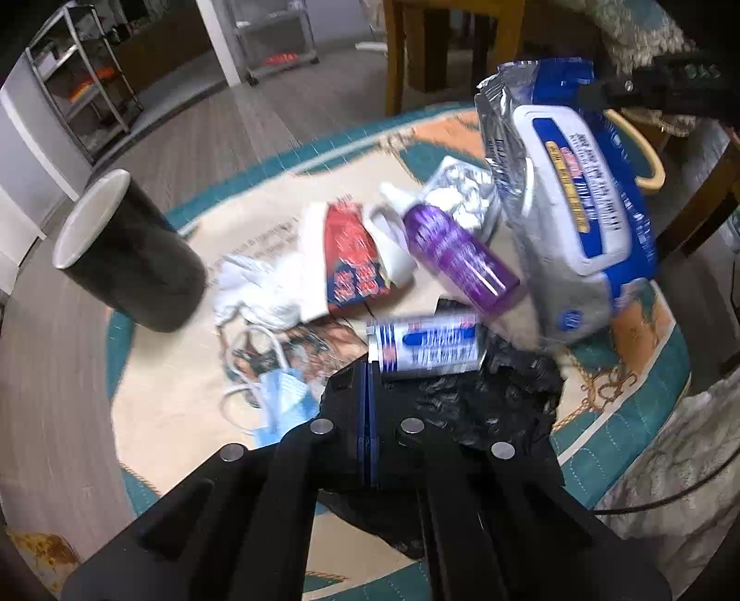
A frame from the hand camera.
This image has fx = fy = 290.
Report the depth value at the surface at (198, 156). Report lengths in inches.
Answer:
28.3 in.
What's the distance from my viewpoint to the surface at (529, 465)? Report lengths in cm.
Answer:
5.7 cm.
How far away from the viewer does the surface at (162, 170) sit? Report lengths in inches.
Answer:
28.9 in.
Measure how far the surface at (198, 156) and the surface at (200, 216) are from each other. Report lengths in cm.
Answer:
72.8 cm.
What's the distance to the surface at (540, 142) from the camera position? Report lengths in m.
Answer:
0.110 m.
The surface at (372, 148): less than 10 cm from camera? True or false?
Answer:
False.
